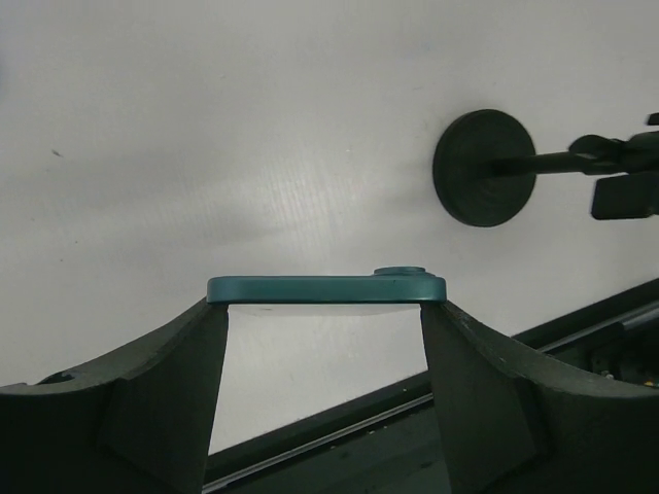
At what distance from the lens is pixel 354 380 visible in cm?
38.8

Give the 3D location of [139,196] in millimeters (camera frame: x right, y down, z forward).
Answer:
(-149, -44, 311)

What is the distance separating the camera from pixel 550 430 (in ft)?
0.205

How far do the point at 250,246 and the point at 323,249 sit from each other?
2.53 inches

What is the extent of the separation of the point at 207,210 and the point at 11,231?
0.138m

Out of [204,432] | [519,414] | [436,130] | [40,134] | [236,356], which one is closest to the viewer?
[519,414]

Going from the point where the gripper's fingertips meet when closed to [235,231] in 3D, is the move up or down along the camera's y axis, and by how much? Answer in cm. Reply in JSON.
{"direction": "up", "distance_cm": 3.6}

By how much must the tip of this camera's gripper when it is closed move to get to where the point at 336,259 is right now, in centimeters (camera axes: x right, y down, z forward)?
(0.6, -1.1, 21.5)

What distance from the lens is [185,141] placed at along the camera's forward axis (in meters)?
0.315

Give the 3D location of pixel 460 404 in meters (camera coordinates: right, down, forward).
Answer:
(0.034, 0.040, 0.105)

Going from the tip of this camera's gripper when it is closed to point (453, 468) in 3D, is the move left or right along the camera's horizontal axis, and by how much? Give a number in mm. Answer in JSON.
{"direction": "right", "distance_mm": 36}

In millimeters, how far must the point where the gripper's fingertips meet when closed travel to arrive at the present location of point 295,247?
206

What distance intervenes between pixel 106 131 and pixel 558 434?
0.334m

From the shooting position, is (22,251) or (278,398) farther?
(278,398)

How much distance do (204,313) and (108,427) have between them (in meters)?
0.052

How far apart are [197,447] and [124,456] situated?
4.1 centimetres

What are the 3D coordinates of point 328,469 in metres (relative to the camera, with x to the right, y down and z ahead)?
(-0.003, 0.210, 0.390)

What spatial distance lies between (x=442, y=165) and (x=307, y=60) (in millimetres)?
150

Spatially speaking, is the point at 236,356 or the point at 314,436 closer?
the point at 236,356

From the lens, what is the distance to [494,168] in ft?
1.220

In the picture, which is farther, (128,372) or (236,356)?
(236,356)

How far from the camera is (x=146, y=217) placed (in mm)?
315

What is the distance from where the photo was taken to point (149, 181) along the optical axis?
31.2cm

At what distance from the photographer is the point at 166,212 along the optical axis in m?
0.318

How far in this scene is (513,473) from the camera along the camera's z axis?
2.99 inches

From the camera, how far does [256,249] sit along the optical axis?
1.125ft

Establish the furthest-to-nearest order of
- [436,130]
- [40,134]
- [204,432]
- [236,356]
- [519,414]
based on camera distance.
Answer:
[436,130] → [236,356] → [40,134] → [204,432] → [519,414]
